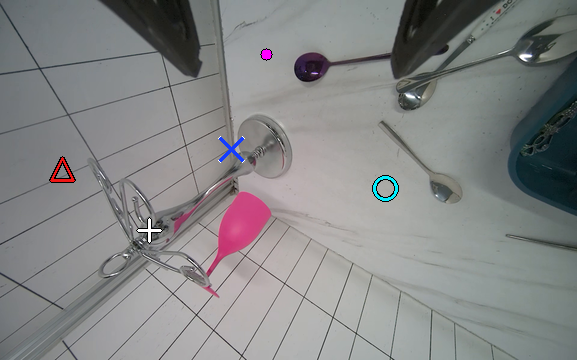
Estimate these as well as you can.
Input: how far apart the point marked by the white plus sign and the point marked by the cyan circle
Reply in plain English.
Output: Around 39.6 cm.
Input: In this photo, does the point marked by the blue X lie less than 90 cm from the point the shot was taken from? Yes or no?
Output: yes
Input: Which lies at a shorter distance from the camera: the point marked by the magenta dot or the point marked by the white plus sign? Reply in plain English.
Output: The closer one is the point marked by the white plus sign.
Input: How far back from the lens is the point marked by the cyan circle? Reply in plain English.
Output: Approximately 38.5 cm.
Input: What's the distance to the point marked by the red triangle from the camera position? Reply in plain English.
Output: Around 32.5 cm.
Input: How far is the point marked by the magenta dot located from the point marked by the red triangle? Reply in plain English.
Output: Roughly 38.1 cm in a straight line.
